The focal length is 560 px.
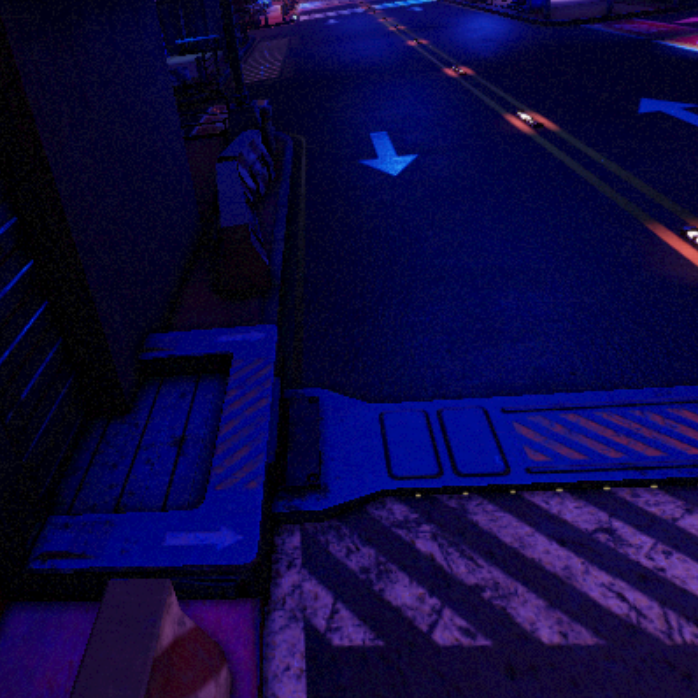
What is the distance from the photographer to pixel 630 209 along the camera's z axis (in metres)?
7.98

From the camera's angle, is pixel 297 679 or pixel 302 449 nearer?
pixel 297 679

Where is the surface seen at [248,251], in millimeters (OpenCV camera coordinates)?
(-1145, -1106, 6102)

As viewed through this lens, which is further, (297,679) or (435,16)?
(435,16)

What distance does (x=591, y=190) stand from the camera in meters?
8.60

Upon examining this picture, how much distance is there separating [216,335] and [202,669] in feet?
9.91

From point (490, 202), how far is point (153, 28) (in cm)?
531

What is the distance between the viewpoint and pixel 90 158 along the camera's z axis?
4166 mm

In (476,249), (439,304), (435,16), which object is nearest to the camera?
(439,304)

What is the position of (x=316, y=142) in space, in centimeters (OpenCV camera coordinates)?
(-73, -458, 1191)

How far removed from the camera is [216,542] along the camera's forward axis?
3.56 m

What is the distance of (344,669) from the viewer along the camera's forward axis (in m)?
3.45

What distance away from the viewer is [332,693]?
3.36 metres

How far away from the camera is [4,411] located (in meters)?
3.54

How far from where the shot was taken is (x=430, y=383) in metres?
5.34

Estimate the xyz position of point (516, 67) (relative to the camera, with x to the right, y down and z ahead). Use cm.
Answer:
(487, -835, 1639)

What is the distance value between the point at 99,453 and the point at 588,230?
638 centimetres

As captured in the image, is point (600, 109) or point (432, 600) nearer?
point (432, 600)

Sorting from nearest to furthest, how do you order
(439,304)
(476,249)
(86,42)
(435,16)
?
(86,42) < (439,304) < (476,249) < (435,16)

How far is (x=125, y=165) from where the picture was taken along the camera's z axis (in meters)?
4.94

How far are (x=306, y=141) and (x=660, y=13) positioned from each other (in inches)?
712

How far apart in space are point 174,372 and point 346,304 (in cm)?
218

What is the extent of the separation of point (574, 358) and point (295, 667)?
3560 mm
